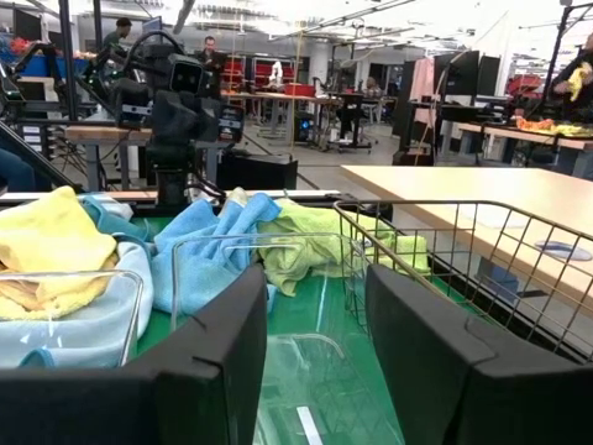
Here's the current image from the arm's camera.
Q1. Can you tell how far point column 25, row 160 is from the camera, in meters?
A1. 0.653 m.

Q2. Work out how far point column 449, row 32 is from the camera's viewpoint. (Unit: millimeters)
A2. 5275 mm.

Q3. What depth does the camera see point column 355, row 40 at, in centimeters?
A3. 524.1 cm.

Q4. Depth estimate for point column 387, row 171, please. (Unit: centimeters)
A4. 121.1 cm.

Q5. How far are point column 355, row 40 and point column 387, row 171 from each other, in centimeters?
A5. 462.7 cm.

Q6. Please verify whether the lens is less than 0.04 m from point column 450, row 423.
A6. No.

